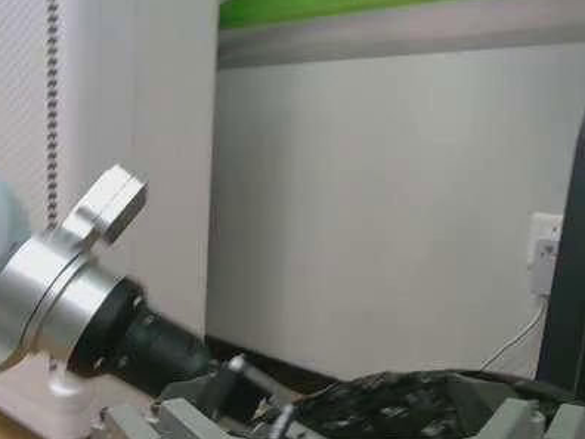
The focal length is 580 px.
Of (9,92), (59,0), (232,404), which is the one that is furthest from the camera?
(9,92)

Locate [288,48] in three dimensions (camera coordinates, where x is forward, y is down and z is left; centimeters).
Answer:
(120.5, -34.9, 0.7)

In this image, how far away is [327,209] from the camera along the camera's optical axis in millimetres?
1157

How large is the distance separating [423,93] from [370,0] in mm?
209

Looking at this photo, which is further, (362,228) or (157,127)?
(362,228)

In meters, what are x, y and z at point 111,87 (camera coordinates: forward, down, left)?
(0.836, -0.185, 0.256)

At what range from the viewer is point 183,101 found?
3.110ft

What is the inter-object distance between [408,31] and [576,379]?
2.220 feet

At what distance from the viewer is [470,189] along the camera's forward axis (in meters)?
0.96

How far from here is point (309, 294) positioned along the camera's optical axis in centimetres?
119.6

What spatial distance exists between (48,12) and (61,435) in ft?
1.95

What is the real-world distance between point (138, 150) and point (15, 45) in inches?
8.65

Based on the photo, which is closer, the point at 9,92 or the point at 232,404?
the point at 232,404

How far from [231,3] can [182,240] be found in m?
0.61

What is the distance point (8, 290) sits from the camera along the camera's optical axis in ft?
1.08

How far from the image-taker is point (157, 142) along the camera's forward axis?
912mm

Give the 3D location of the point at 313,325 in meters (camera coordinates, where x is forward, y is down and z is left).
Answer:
(1.190, 0.223, -0.045)

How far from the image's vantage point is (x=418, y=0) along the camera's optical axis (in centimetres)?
101.6

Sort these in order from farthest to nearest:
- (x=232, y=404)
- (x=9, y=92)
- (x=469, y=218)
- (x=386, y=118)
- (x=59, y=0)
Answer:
1. (x=386, y=118)
2. (x=469, y=218)
3. (x=9, y=92)
4. (x=59, y=0)
5. (x=232, y=404)

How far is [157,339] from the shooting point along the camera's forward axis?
0.35 metres

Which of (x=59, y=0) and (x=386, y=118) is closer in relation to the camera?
(x=59, y=0)

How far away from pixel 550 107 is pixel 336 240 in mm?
459

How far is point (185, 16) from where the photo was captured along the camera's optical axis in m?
0.93
